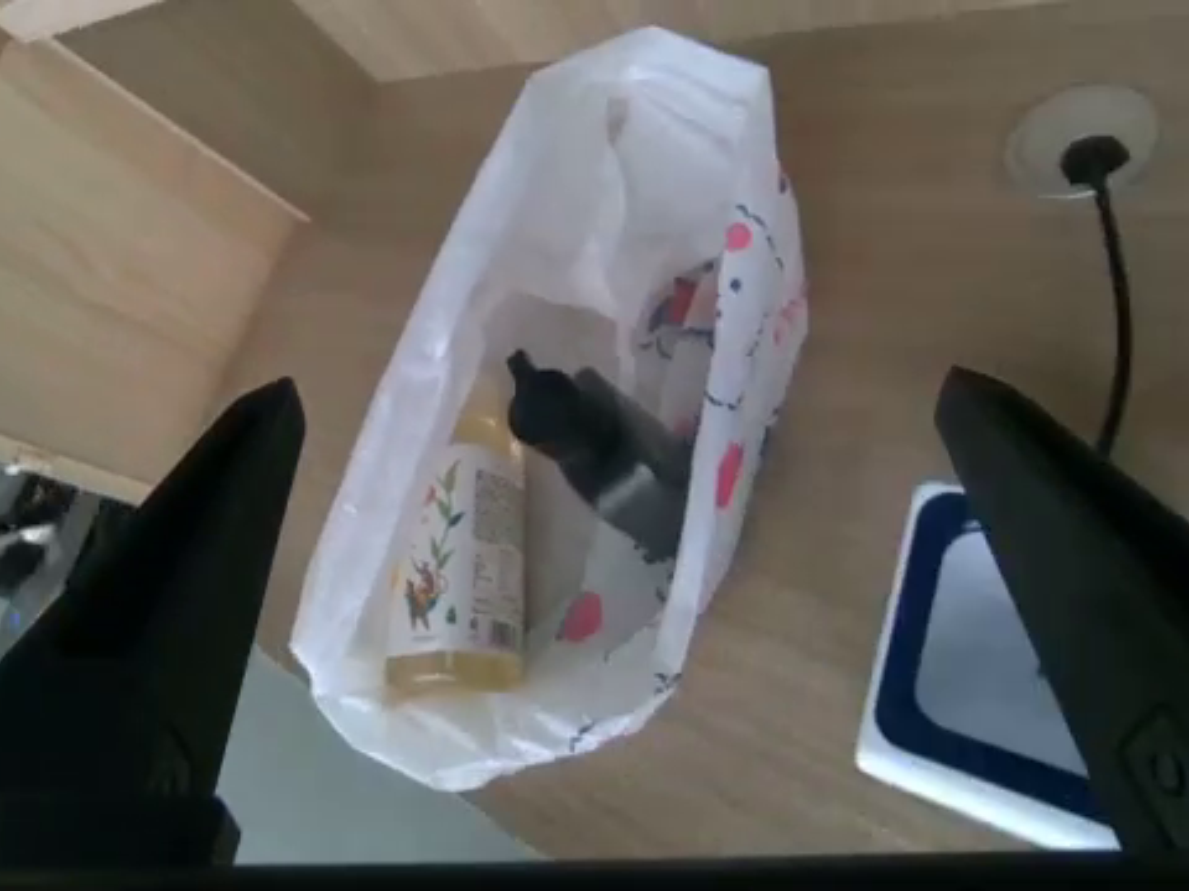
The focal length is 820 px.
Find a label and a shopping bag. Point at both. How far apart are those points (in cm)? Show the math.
Label: pixel (459, 570), depth ≈ 40.6 cm
Shopping bag: pixel (618, 263), depth ≈ 42.6 cm
Gap in the image plane ≈ 17.7 cm
Depth gap = 42.6 - 40.6 = 2.0 cm
Distance = √(gap in the image plane² + depth gap²) = √(17.7² + 2.0²) = 17.8 cm
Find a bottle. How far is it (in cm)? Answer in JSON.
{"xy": [622, 459], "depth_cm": 33.0}
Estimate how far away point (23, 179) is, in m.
0.58
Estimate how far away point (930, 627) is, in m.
0.27
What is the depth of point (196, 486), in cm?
9.3
